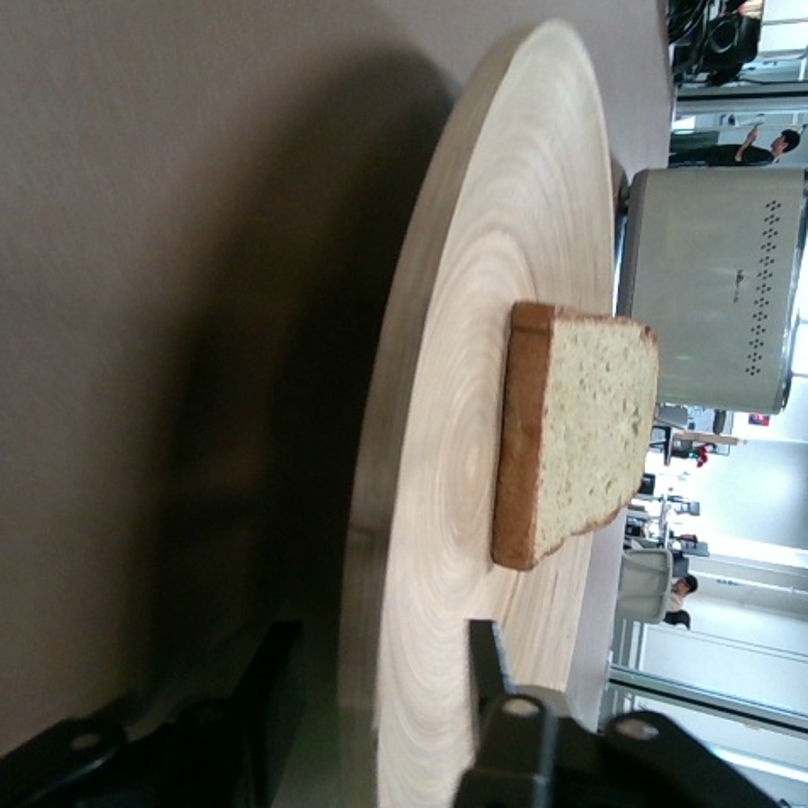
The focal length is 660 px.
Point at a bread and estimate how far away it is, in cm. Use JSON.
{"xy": [581, 374], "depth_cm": 26.3}
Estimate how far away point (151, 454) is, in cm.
11.8
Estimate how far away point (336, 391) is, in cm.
17.8
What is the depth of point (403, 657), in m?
0.175
